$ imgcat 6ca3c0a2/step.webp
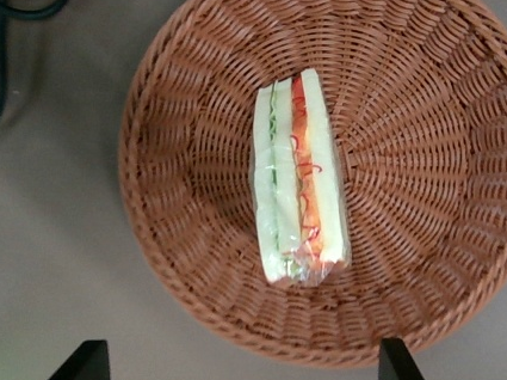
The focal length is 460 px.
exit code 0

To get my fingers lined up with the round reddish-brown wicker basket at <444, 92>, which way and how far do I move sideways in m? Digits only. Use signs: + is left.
-0.117

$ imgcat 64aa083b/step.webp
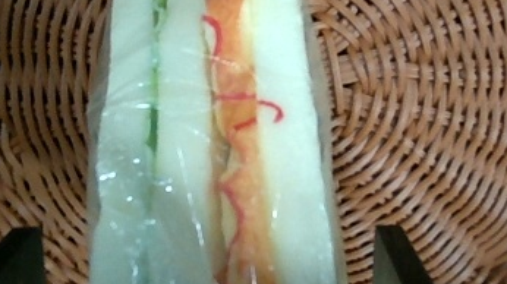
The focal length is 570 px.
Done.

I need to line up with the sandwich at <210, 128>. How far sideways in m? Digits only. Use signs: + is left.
0.004

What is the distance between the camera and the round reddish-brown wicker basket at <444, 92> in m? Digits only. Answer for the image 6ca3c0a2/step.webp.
0.341

